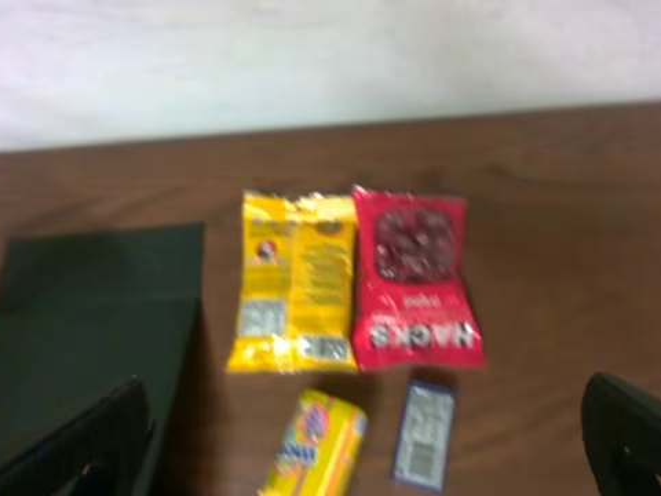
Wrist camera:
Would a sideways shift to the camera's right take the gripper away from or toward the yellow packet at (299, 233)?
away from
Which way would you flick the yellow packet at (299, 233), right or left from the camera's view, to widen its gap to the red crinkly snack packet at (415, 321)?
left
